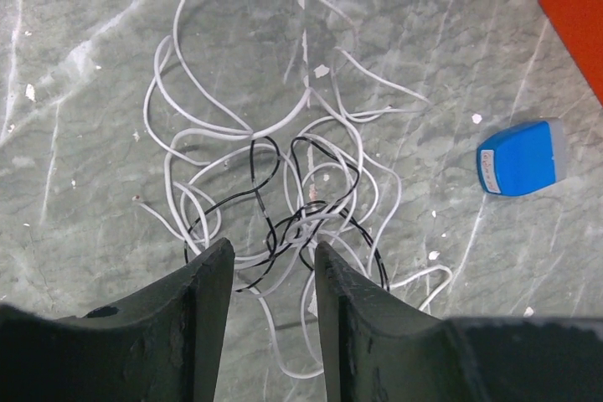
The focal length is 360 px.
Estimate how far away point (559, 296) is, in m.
0.285
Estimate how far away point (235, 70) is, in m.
0.190
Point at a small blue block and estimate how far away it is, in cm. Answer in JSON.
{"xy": [522, 157], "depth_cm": 22.6}
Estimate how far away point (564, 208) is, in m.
0.271
